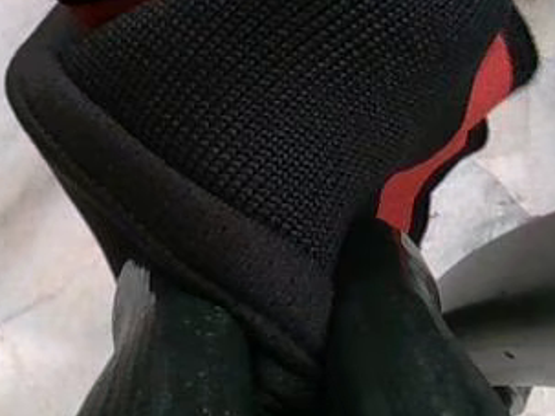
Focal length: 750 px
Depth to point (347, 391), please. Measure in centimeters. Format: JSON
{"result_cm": 6.3}
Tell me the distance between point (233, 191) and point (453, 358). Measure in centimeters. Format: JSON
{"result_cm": 2.5}
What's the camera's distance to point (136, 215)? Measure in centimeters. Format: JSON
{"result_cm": 7.3}
